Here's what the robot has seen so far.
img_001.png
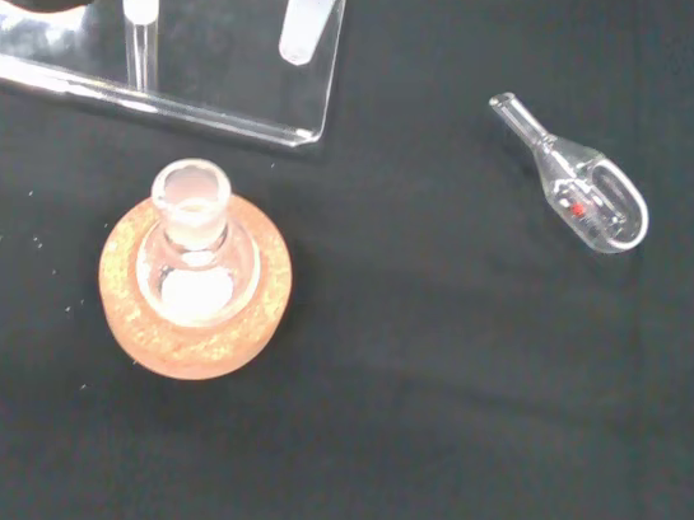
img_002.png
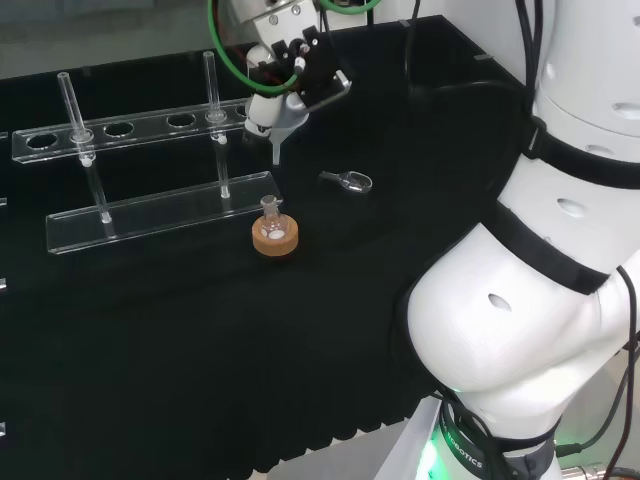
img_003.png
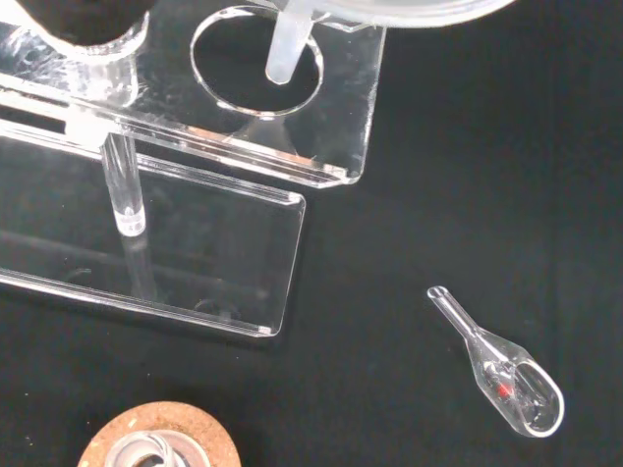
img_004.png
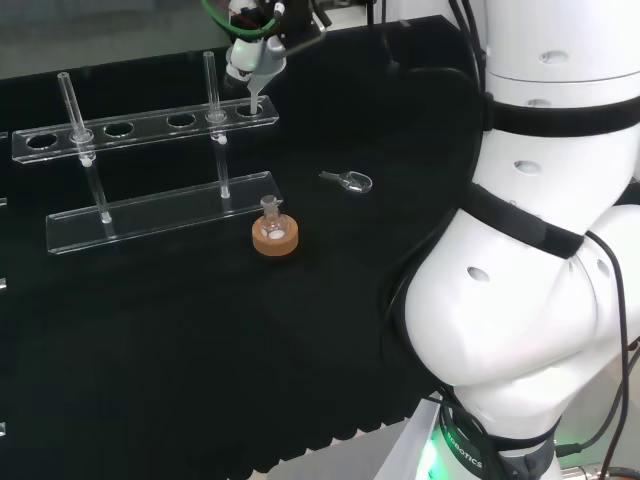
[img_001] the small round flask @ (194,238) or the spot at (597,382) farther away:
spot at (597,382)
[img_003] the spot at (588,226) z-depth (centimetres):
43.0
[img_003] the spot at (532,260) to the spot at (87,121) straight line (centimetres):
31.1
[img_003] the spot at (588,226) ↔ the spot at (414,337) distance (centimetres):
16.1
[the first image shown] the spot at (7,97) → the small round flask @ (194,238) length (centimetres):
14.6
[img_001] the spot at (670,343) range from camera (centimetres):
39.8
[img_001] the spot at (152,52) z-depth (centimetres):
39.1
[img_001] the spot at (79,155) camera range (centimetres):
36.3
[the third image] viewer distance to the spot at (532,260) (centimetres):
41.0
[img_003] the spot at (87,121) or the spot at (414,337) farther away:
spot at (414,337)
